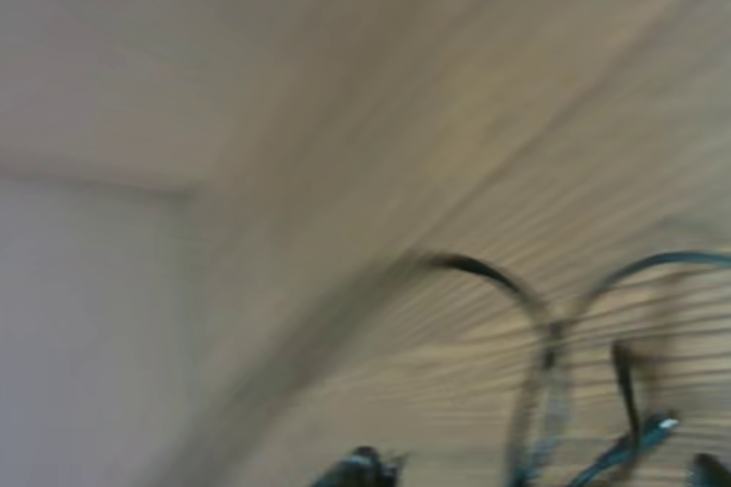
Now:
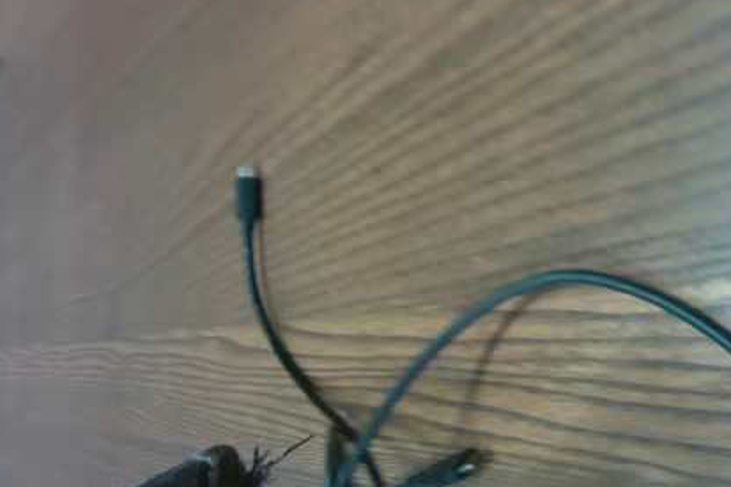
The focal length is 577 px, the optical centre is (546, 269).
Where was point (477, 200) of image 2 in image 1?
[603, 208]
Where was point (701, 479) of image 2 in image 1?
out of view
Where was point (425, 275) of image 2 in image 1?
[569, 270]
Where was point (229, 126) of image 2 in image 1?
[400, 194]
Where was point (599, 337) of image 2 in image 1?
[706, 285]
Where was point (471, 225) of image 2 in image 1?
[601, 226]
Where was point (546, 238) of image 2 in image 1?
[657, 223]
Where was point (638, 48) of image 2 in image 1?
[706, 81]
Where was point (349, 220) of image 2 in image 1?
[505, 243]
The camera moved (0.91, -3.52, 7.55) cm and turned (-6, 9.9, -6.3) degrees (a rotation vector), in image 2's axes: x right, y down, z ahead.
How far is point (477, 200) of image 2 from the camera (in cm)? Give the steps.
In image 1: (603, 208)
Lens distortion: small
Corrected for the turn = (603, 208) rotated by (6, -9.9, 6.3) degrees = (513, 147)
Disparity in y = 147 − 200 = -53 px
Pixels from centre = 147 − 269 = -122 px
Depth = (focal length × move down − pixels from centre × move ahead) ÷ disparity = (577 × (-3.52) − (-122) × 7.55) ÷ (-53) = (-2031.04 − (-921.1)) ÷ (-53) = -1109.94 ÷ (-53) = 20.9 cm
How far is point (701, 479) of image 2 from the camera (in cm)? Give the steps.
In image 1: out of view, so can't triangulate
Estimated depth ≈ 15.7 cm
